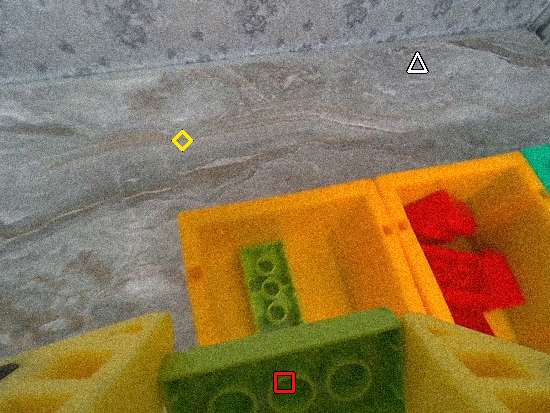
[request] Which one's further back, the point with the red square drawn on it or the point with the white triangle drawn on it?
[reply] The point with the white triangle drawn on it
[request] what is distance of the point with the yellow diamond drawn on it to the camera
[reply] Approximately 11.4 in
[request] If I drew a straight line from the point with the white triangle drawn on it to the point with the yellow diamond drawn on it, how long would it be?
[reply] Approximately 11.0 in
